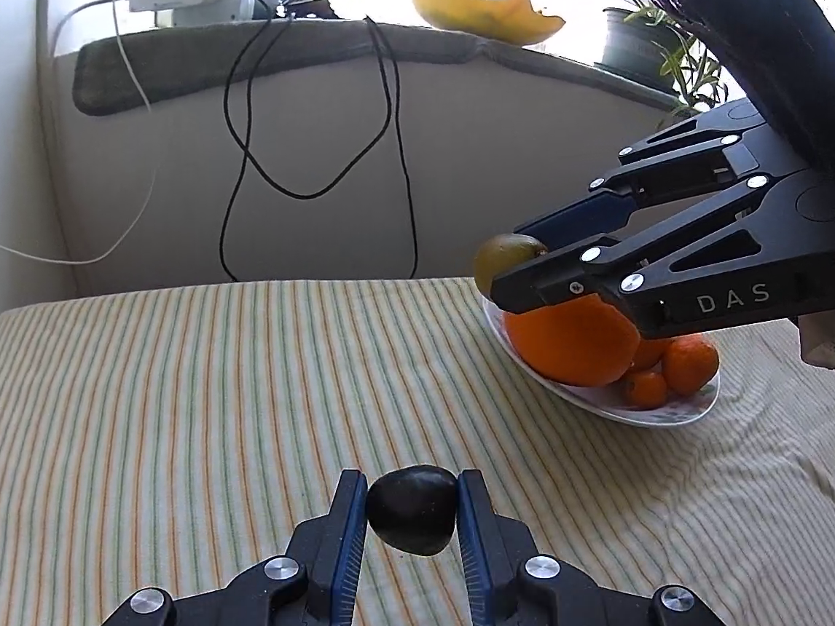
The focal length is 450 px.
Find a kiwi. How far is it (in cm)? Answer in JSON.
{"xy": [505, 256], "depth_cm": 17.2}
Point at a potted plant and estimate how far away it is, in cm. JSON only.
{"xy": [654, 45], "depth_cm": 42.2}
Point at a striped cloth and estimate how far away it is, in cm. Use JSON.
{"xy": [166, 438], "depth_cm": 20.3}
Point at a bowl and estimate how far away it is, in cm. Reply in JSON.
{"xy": [683, 414], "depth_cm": 22.8}
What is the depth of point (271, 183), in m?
0.427
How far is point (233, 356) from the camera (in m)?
0.251
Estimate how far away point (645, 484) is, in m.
0.223
